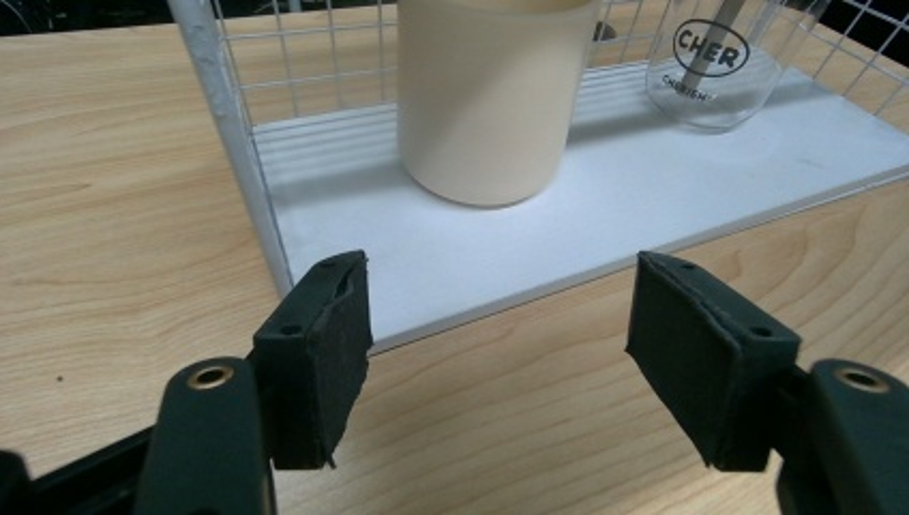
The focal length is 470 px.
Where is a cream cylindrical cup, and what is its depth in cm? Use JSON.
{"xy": [487, 97], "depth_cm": 18.5}
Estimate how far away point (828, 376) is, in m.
0.062
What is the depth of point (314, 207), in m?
0.218
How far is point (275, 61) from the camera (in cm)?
32.4
